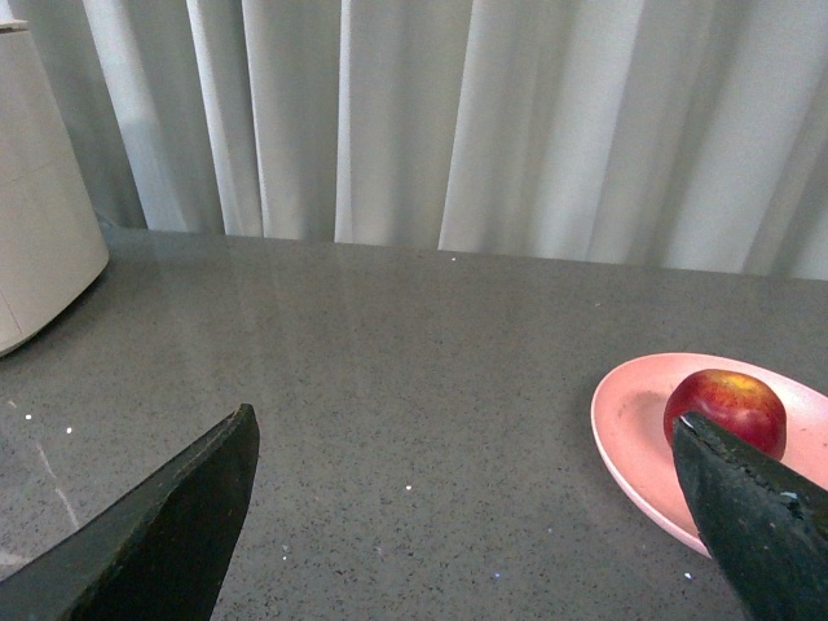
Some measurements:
Query: If someone said the camera shows the apple at pixel (731, 397) on the gripper's left, would you disagree or agree?
Result: disagree
Query: Would the apple at pixel (731, 397) get closer to the centre if the camera's view shifted left?
Result: no
Query: Suppose two copies of the plate at pixel (630, 397) slid sideways at the same speed in opposite directions. Which way, right or left, is the one that exits the photo first going?
Result: right
